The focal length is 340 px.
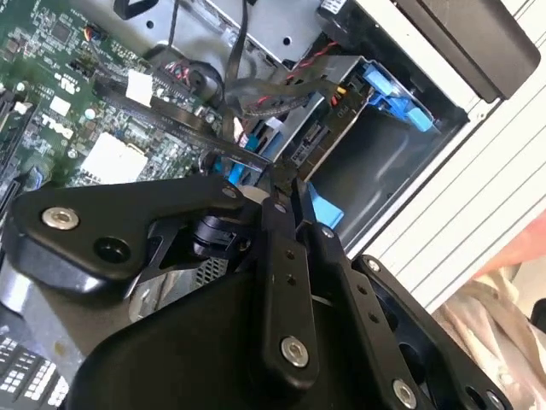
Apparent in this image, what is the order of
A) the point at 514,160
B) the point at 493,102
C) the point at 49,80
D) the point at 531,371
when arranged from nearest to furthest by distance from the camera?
the point at 493,102 → the point at 49,80 → the point at 514,160 → the point at 531,371

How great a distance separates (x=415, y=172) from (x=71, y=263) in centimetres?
18.5

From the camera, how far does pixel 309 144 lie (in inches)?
7.53

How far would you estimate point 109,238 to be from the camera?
0.232ft

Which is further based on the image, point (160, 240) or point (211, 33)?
point (211, 33)

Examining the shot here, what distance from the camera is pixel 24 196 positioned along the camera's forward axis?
0.068m

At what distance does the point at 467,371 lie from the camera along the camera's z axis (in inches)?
3.33

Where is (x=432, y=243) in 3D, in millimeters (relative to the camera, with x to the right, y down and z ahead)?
(202, 50, 423)

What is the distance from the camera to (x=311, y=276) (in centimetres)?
11.0

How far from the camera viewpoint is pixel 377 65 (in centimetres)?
17.4

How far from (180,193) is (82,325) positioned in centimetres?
4.4

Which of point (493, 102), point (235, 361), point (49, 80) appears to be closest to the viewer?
point (235, 361)

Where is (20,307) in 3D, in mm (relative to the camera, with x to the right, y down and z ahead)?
(-50, 20, 66)

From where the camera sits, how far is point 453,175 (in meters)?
0.386

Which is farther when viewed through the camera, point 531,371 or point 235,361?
point 531,371

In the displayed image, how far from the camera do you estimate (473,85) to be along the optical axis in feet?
0.558

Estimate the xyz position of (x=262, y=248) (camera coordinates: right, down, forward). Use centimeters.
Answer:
(-0.3, 1.2, 9.4)

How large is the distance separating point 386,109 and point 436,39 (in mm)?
61

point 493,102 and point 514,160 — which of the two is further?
point 514,160

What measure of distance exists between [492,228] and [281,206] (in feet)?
1.352

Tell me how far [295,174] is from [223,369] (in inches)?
4.12

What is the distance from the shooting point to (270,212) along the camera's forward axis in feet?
0.375
